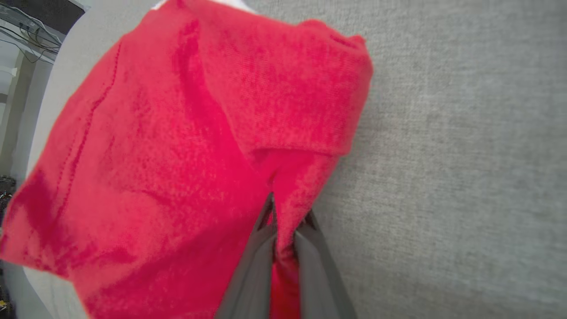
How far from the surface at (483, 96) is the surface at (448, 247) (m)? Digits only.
0.065

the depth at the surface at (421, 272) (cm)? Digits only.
8.6

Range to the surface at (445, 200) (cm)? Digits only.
8.7

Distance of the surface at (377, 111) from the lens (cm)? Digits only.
10.7

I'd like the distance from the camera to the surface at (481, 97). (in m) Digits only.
0.090

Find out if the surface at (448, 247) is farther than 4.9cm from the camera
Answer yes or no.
Yes

